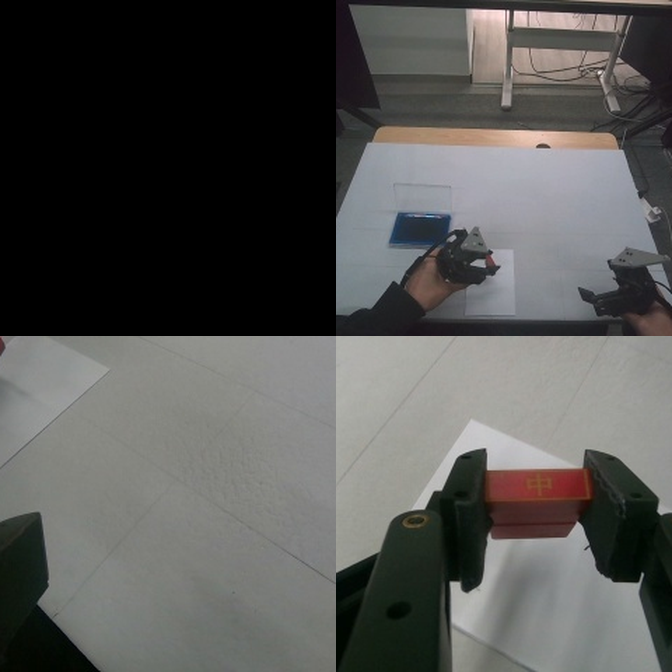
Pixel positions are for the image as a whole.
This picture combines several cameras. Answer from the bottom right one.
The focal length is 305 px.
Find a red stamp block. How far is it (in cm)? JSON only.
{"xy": [536, 499], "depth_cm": 9.9}
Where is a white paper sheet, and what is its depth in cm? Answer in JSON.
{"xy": [546, 602], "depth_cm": 14.9}
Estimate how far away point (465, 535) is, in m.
0.083
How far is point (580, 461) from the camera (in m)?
0.177
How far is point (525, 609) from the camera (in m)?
0.147
